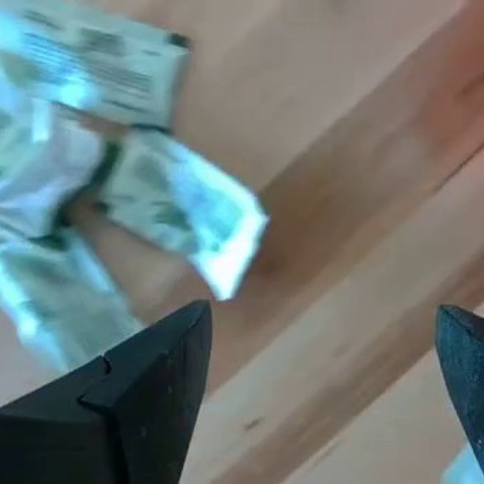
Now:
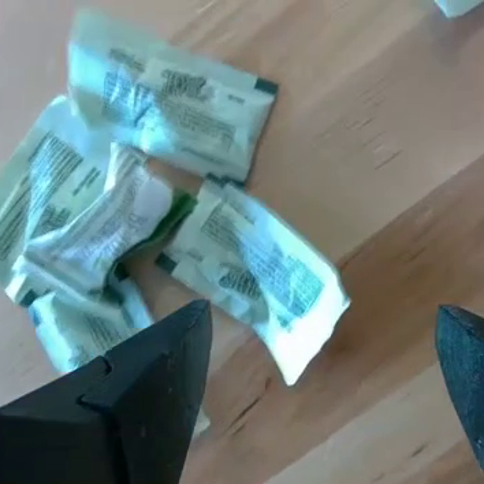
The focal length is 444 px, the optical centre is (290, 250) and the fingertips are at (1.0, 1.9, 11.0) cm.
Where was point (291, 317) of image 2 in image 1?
[220, 243]
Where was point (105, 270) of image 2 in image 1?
[47, 216]
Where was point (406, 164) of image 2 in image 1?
[309, 102]
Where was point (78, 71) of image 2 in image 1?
out of view
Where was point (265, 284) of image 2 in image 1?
[193, 216]
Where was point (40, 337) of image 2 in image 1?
out of view
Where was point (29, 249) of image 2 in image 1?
out of view
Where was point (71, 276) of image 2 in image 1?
[14, 226]
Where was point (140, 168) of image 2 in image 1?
[67, 122]
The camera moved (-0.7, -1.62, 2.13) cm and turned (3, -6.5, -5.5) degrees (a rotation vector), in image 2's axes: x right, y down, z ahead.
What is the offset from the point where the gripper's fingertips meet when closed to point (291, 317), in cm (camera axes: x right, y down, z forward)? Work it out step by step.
Match in image 1: (220, 243)
Lens distortion: small
Without the rotation = (220, 243) rotated by (-3, 6.5, 5.5) degrees = (271, 262)
Disparity in y = 262 - 317 = -55 px
Pixels from centre = 262 - 250 = 12 px
Depth = (focal length * move down - pixels from centre * move ahead) / disparity = (444 * (-1.62) - 12 * 2.13) / (-55) = (-719.28 - 25.56) / (-55) = -744.84 / (-55) = 13.5 cm
Right of the camera = (x - centre x) * depth / focal length = (291 - 290) * 13.5 / 444 = 0.0 cm
Down from the camera = (y - centre y) * depth / focal length = (317 - 250) * 13.5 / 444 = 2.0 cm
Offset = (right, down, depth) - fingertips = (0.0, 2.0, 13.5) - (1.0, 1.9, 11.0) = (-1.0, 0.1, 2.5) cm
Between the fingers? no
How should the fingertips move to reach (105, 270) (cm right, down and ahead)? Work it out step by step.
Match in image 1: (47, 216)
Lens distortion: small
Without the rotation = (47, 216) rotated by (-3, 6.5, 5.5) degrees = (113, 221)
Disparity in y = 221 - 270 = -49 px
Pixels from centre = 221 - 250 = -29 px
Depth = (focal length * move down - pixels from centre * move ahead) / disparity = (444 * (-1.62) - (-29) * 2.13) / (-49) = (-719.28 - (-61.77)) / (-49) = -657.51 / (-49) = 13.4 cm
Right of the camera = (x - centre x) * depth / focal length = (105 - 290) * 13.4 / 444 = -5.6 cm
Down from the camera = (y - centre y) * depth / focal length = (270 - 250) * 13.4 / 444 = 0.6 cm
Offset = (right, down, depth) - fingertips = (-5.6, 0.6, 13.4) - (1.0, 1.9, 11.0) = (-6.6, -1.3, 2.4) cm
Between the fingers? no
